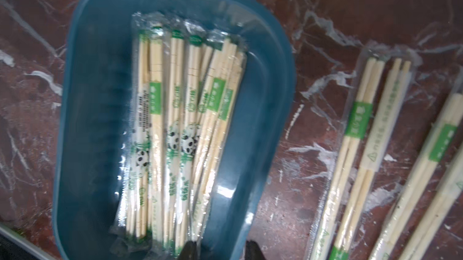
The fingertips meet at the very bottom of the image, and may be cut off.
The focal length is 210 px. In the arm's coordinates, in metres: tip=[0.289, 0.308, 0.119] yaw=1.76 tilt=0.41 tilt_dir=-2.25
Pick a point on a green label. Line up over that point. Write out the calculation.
Green label: pixel (446, 134)
Spot straight below the gripper: (250, 172)
Offset right in the picture ≈ 0.139 m
Offset up in the picture ≈ 0.041 m
Picture right, in the arm's axes = (cos(yaw), sin(yaw)) = (cos(1.76), sin(1.76)) = (-0.188, 0.982)
Picture up, in the arm's axes = (-sin(yaw), cos(yaw)) = (-0.982, -0.188)
Move = offset right × picture right + offset up × picture up = 0.139 × (-0.188, 0.982) + 0.041 × (-0.982, -0.188) = (-0.066, 0.129) m
Goal = tip + move = (0.289, 0.308) + (-0.066, 0.129) = (0.223, 0.437) m
Length of the move = √((-0.066)² + 0.129²) = 0.145 m
Lined up before moving (within 0.02 m)? 0.145 ≥ 0.02, so no
